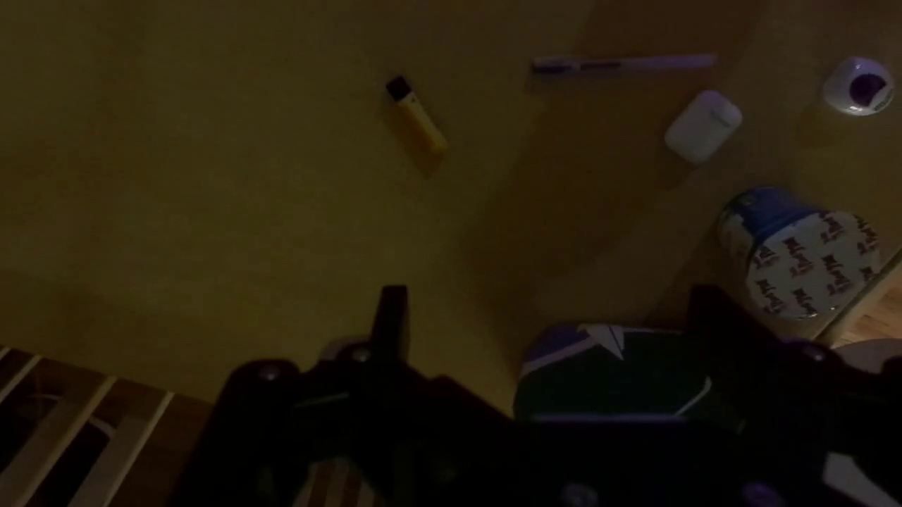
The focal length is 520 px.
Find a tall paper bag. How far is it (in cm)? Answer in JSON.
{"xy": [613, 379], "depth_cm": 48.7}
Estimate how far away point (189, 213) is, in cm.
46.8
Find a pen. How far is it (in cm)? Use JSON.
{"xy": [627, 63], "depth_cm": 39.9}
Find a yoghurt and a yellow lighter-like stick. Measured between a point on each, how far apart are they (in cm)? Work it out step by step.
Yoghurt: pixel (810, 264), depth ≈ 40.1 cm
Yellow lighter-like stick: pixel (417, 115), depth ≈ 40.6 cm
Difference in the image plane ≈ 32.6 cm
Depth difference = 40.6 − 40.1 = 0.5 cm
Distance = √(difference in the image plane² + depth difference²) = √(32.6² + 0.5²) = 32.6 cm
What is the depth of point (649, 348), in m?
0.51
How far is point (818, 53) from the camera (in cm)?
39.9
